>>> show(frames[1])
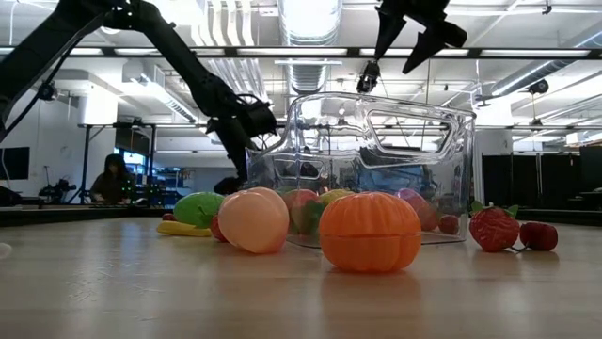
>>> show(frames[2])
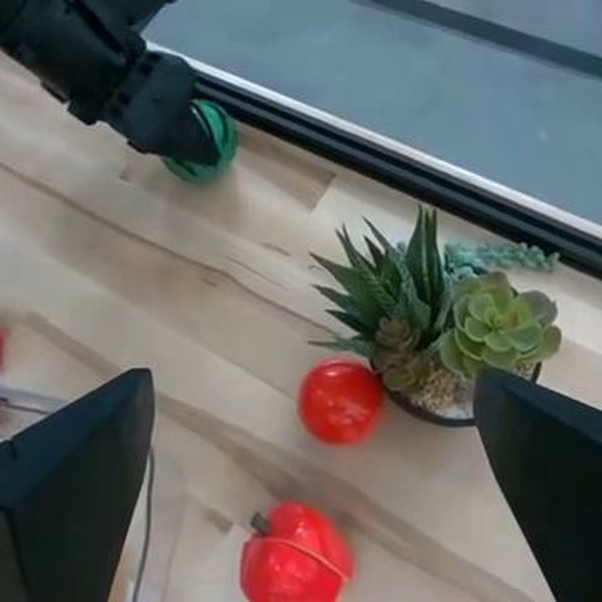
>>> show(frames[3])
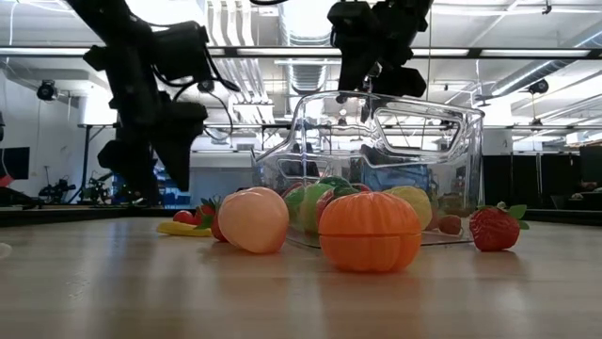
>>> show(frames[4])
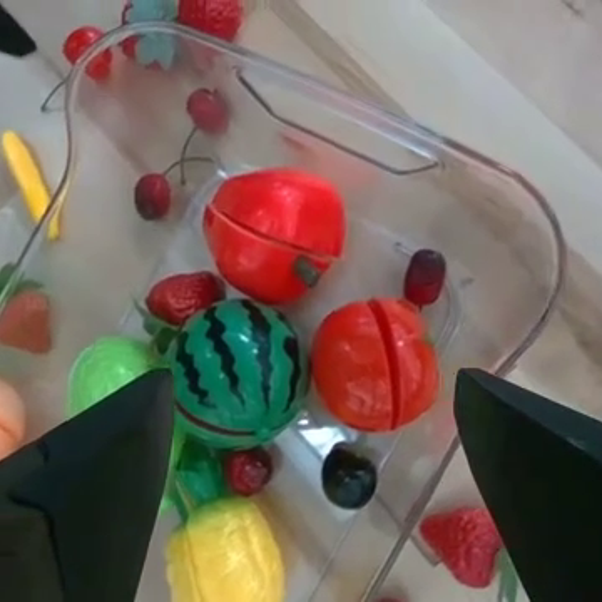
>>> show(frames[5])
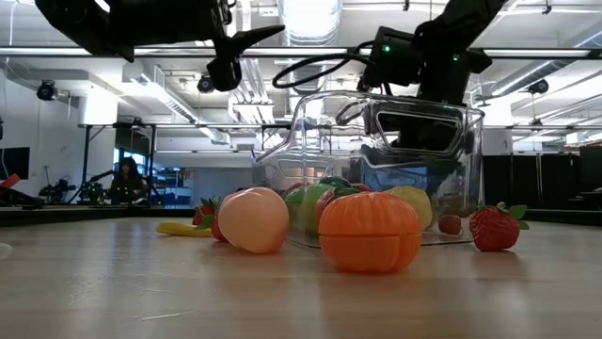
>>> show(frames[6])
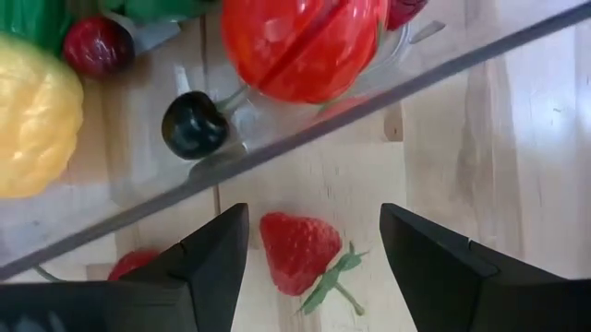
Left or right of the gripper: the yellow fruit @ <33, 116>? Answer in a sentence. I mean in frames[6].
It's left for the yellow fruit @ <33, 116>.
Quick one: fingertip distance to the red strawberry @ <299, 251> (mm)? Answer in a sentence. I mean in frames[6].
The fingertips are 19mm from the red strawberry @ <299, 251>.
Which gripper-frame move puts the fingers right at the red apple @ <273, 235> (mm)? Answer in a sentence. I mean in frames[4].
Shift 13mm left, 4mm up and 117mm forward.
